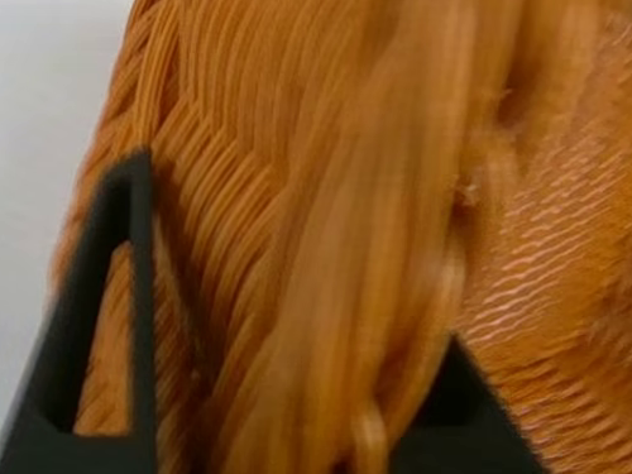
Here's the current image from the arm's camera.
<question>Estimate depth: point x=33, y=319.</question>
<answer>Point x=33, y=319 sits about 27.6 centimetres away.</answer>
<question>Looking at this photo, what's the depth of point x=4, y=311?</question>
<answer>Its depth is about 26.9 centimetres.</answer>
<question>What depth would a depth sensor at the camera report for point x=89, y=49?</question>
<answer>Maybe 27.1 centimetres.</answer>
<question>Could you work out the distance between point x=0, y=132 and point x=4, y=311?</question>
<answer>About 6.2 centimetres apart.</answer>
